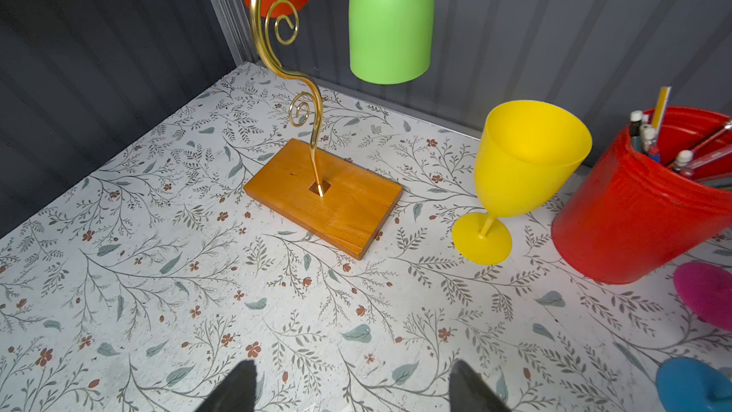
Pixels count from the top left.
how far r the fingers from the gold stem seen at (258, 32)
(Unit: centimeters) Approx. 25.8 cm.
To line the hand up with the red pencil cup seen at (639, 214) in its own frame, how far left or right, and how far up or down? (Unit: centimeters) 26.4 cm right, then 3.0 cm down.
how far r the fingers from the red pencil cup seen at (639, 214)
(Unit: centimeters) Approx. 31.4 cm.
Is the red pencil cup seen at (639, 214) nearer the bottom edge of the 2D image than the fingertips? No.
